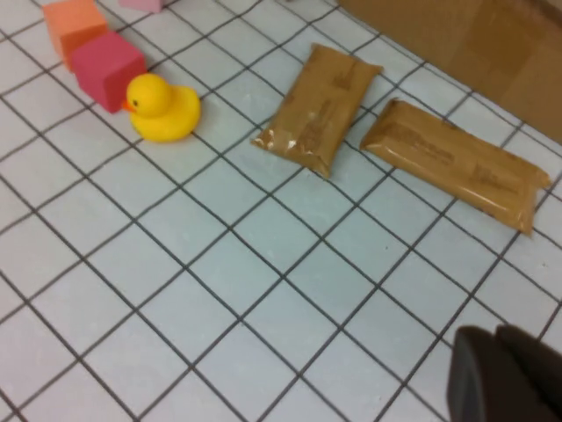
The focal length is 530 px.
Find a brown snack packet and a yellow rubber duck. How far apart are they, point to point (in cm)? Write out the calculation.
Brown snack packet: pixel (307, 129), depth ~ 38.3 cm
Yellow rubber duck: pixel (164, 110), depth ~ 37.0 cm
Gap in the image plane ~ 10.0 cm
Depth gap = 38.3 - 37.0 = 1.3 cm
Total distance = sqrt(gap in the image plane**2 + depth gap**2) = sqrt(10.0**2 + 1.3**2) = 10.1 cm
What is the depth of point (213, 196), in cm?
36.8
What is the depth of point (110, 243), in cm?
34.1
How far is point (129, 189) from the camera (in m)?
0.362
